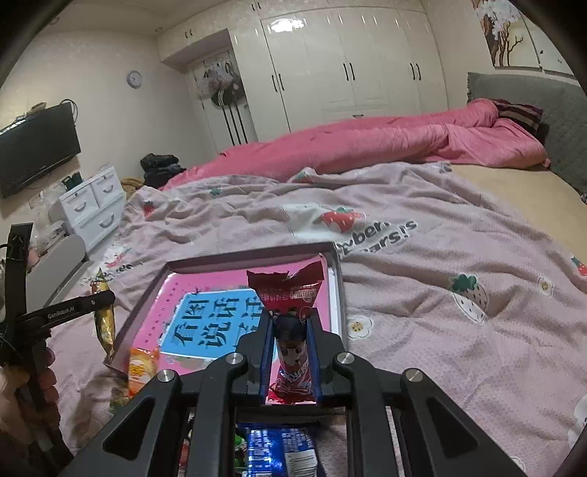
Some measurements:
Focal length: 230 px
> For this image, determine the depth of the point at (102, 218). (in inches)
Approx. 43.7 in.
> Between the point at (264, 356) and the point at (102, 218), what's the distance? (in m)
Approx. 1.658 m.
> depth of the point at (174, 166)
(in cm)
Approx. 192.5 cm.
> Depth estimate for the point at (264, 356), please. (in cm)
Approx. 7.8 cm.
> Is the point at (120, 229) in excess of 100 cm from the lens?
No.
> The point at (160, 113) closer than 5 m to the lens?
Yes.
